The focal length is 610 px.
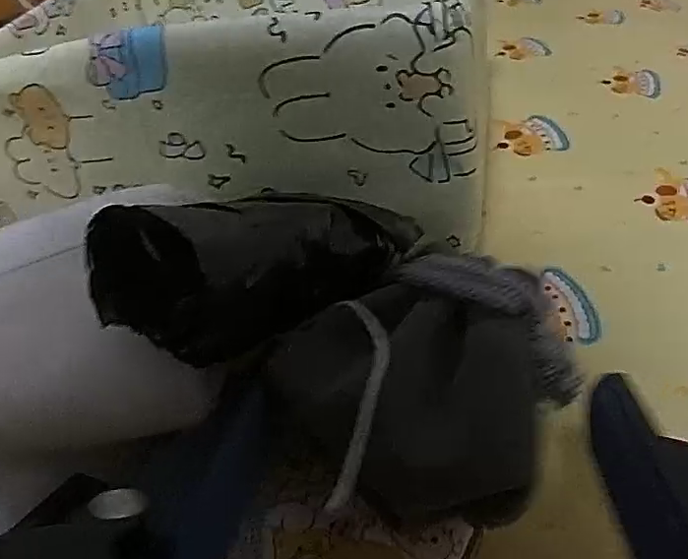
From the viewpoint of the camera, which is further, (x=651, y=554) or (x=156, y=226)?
(x=156, y=226)

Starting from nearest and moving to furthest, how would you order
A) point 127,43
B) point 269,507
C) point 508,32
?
point 269,507 < point 127,43 < point 508,32

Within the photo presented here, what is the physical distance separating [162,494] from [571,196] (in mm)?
199

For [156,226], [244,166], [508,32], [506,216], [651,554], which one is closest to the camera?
[651,554]

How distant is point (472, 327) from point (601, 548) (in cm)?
6.8

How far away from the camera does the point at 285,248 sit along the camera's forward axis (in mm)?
122

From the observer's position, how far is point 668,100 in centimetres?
27.9

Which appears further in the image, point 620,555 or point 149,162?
point 149,162

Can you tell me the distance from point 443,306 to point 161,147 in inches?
4.14

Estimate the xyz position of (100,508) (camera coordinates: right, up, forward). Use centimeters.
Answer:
(-3.6, -3.3, 7.8)

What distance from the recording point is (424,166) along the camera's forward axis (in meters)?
0.167

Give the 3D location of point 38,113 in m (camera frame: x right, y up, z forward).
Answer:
(-0.100, 0.051, 0.174)

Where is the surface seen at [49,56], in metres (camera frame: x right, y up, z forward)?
(-0.092, 0.064, 0.160)

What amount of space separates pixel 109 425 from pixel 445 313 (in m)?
0.071

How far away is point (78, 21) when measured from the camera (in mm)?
255

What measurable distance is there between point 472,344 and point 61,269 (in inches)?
3.61

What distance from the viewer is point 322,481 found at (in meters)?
0.130

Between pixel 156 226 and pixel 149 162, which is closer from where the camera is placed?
pixel 156 226

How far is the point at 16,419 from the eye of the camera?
112 millimetres

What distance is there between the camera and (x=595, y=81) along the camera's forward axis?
0.996 feet

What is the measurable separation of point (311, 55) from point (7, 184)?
12.9 cm

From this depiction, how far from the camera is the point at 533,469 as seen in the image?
0.101 meters

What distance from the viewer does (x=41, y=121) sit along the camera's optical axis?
0.176m
